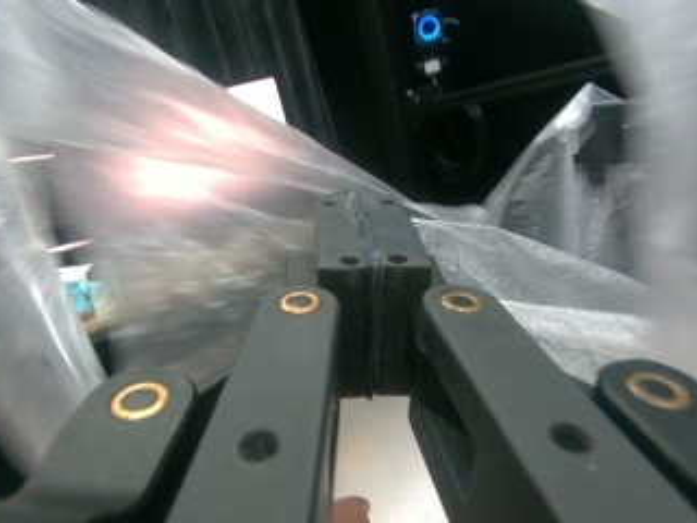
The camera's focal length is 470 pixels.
| pixel (563, 410) camera range | 0.06 m |
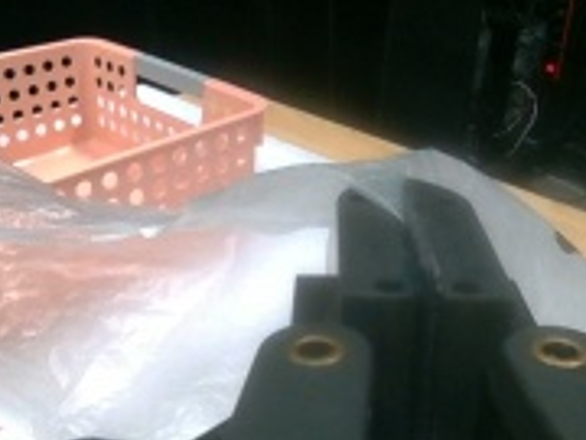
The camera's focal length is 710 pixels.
| pixel (405, 1) camera range | 1.44 m |
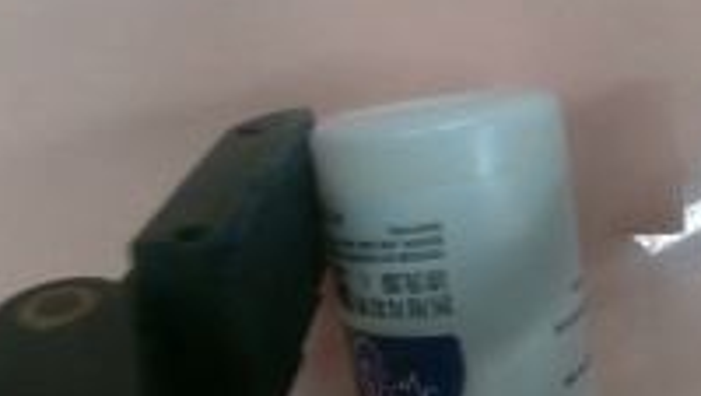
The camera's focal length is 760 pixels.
| pixel (594, 190) camera range | 0.11 m |
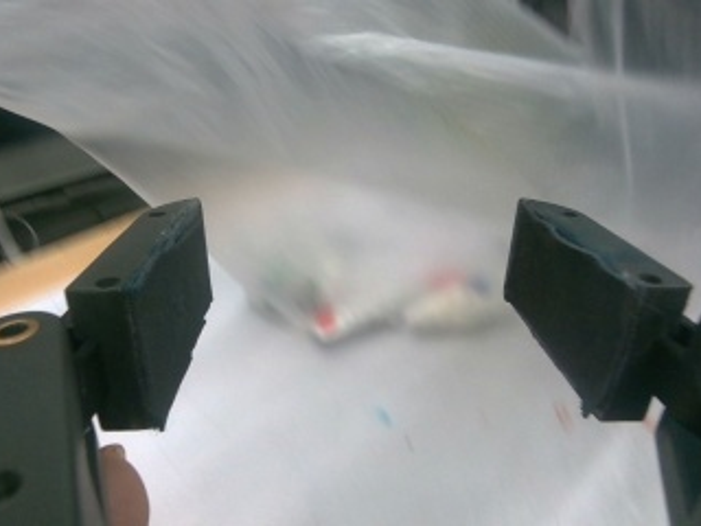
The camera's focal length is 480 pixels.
| pixel (104, 270) camera range | 0.08 m |
